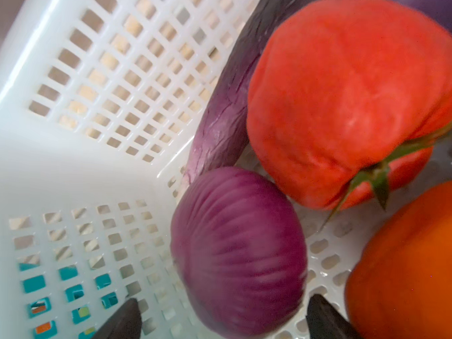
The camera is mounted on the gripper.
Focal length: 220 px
Query: Which sits closer to the frame's left border: the red tomato at (356, 101) or the purple eggplant? Answer in JSON.
Result: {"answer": "the purple eggplant"}
Query: If the wrist camera were aimed at the red tomato at (356, 101), which way should it pan to aim at the purple eggplant, right or left? Answer in JSON.
Result: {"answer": "left"}
Query: Would the red tomato at (356, 101) lead if the purple eggplant and the red tomato at (356, 101) got reeled in toward the camera together? Answer in JSON.
Result: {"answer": "yes"}
